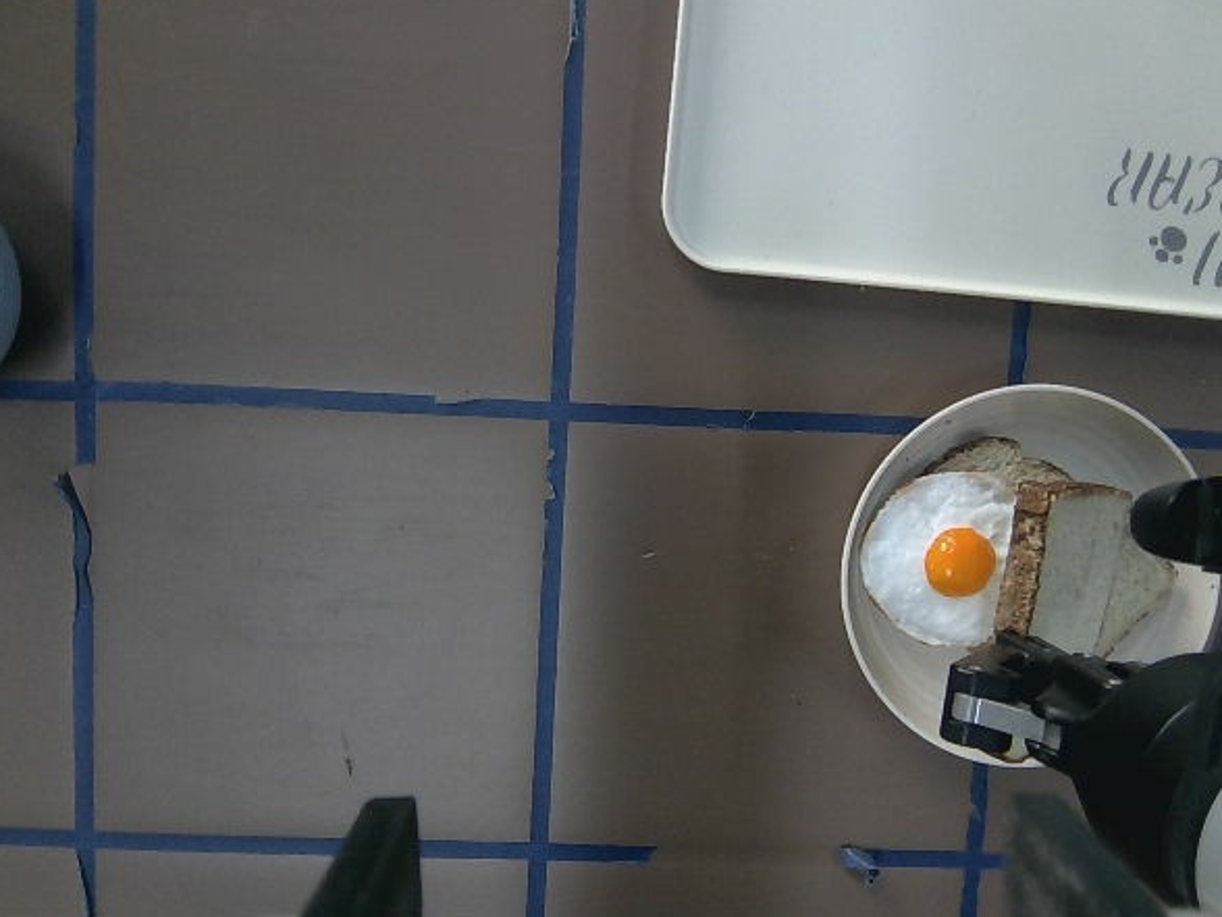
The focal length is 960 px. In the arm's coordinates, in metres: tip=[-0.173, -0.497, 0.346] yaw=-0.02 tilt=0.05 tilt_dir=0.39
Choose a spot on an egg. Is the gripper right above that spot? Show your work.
Egg: pixel (936, 545)
Where the gripper would land: (624, 526)
Error right in the picture ≈ 0.156 m
Error up in the picture ≈ -0.008 m
Picture right, in the arm's axes = (cos(yaw), sin(yaw)) = (cos(-0.02), sin(-0.02)) = (1.000, -0.020)
Picture up, in the arm's axes = (-sin(yaw), cos(yaw)) = (0.020, 1.000)
Move = error right * picture right + error up * picture up = 0.156 * (1.000, -0.020) + (-0.008) * (0.020, 1.000) = (0.156, -0.011) m
Target = tip + move = (-0.173, -0.497) + (0.156, -0.011) = (-0.017, -0.508) m
Length of the move = sqrt(0.156^2 + (-0.011)^2) = 0.156 m
Lined up (within 0.02 m)? 0.156 >= 0.02, so no
